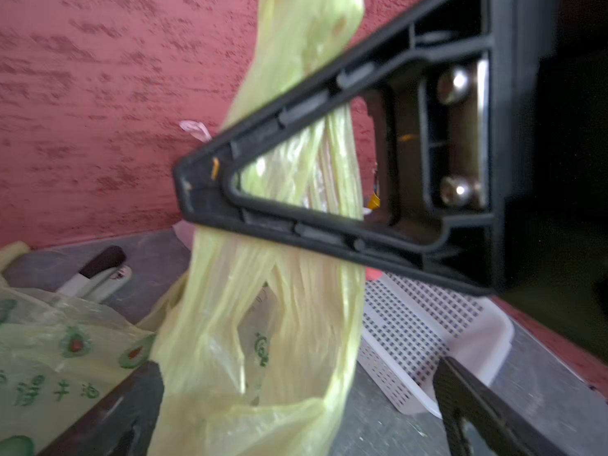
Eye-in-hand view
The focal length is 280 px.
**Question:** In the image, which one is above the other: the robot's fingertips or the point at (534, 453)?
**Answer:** The robot's fingertips.

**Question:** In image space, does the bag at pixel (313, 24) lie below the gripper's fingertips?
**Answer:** No.

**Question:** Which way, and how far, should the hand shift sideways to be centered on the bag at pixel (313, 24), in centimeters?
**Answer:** Right 0.3 centimetres.

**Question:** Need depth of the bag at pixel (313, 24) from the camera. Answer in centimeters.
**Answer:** Approximately 5.9 centimetres.

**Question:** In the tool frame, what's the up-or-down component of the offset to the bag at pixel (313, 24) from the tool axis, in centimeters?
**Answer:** Up 9.5 centimetres.

